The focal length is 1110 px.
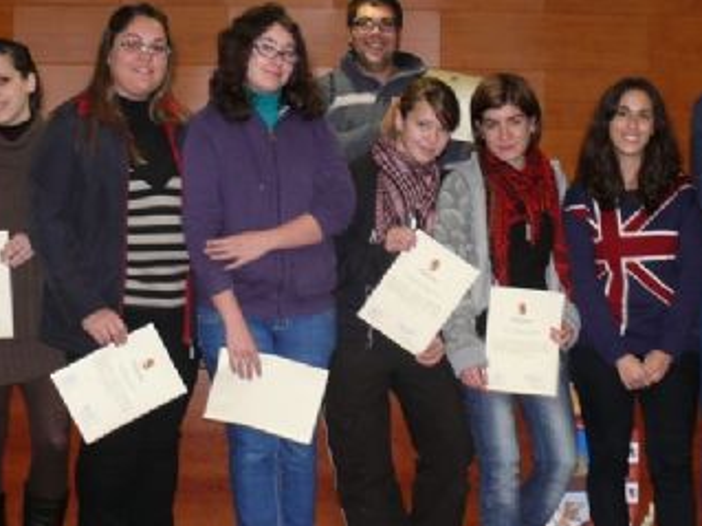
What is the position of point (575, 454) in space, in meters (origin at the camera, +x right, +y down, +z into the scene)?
(0.64, 0.55, 3.19)

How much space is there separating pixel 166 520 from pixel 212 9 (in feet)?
12.3

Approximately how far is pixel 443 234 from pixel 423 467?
0.67 meters

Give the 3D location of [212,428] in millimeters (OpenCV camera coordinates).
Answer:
(-427, 508, 3480)

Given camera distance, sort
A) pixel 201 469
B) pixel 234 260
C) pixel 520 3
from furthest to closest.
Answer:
pixel 520 3, pixel 201 469, pixel 234 260

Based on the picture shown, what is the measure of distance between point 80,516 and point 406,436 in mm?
998

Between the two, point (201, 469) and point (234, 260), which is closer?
point (234, 260)

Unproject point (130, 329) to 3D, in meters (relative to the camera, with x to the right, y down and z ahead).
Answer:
(-0.60, 0.18, 3.09)

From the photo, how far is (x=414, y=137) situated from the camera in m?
3.05

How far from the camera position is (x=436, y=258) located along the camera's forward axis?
3015 millimetres

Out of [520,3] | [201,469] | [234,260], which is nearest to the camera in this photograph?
[234,260]

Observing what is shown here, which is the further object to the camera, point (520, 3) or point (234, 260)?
point (520, 3)

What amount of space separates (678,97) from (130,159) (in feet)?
14.4

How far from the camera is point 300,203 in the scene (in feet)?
10.00

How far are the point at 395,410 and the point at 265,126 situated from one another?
1096 millimetres

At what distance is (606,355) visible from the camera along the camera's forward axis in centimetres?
315

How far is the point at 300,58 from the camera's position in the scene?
3093 millimetres

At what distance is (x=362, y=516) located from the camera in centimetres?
315

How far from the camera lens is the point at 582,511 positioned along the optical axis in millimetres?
3540

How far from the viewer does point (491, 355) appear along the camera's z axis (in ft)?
10.0

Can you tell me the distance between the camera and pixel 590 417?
10.6ft

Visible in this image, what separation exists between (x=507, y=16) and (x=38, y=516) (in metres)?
4.21
